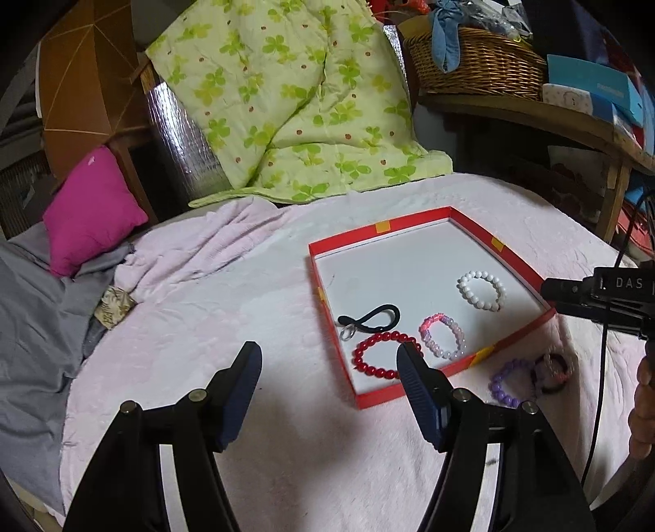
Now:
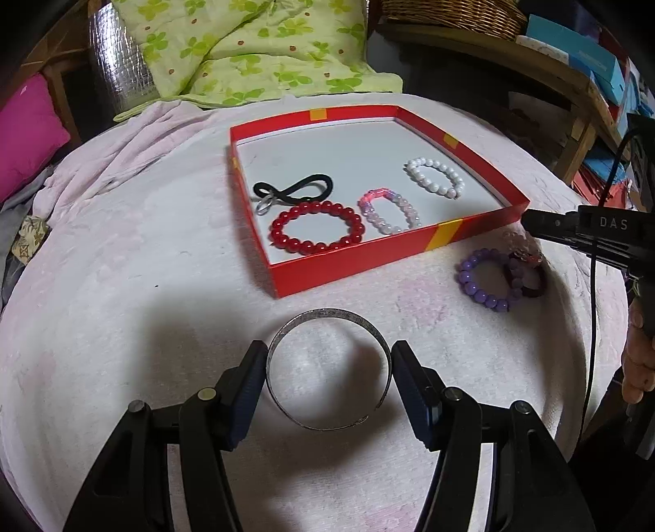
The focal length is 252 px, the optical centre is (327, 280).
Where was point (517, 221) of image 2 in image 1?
[551, 318]
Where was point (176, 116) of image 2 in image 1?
[252, 215]
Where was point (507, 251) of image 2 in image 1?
[534, 357]
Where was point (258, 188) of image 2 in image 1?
[341, 319]
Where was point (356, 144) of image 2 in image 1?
[417, 260]
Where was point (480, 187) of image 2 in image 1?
[522, 290]
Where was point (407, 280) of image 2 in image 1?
hidden
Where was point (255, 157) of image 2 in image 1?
[333, 277]
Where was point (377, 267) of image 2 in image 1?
hidden
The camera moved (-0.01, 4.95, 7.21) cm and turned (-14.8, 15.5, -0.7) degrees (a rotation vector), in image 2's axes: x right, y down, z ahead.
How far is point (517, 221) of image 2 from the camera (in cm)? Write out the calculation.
Match in image 1: (551, 318)
Lens distortion: too large to triangulate
Depth: about 21.1 cm
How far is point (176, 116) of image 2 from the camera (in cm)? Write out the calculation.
Match in image 1: (252, 215)
Lens distortion: too large to triangulate
Depth: about 35.8 cm
